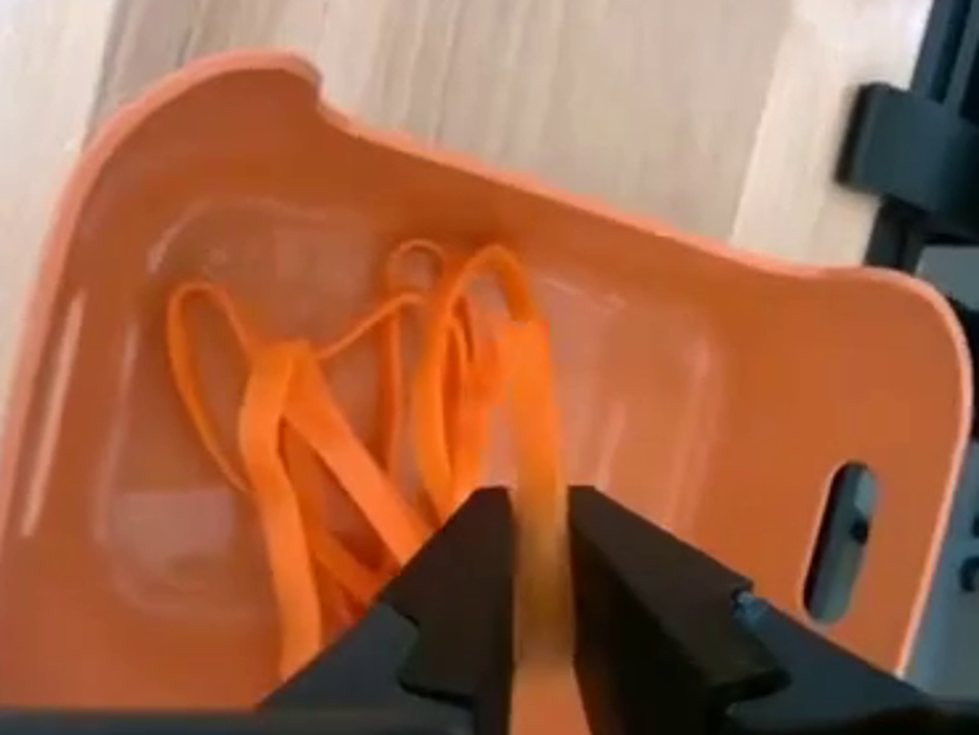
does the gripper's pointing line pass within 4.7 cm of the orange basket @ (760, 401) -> no
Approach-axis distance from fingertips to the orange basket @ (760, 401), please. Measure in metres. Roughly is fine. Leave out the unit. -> 0.08
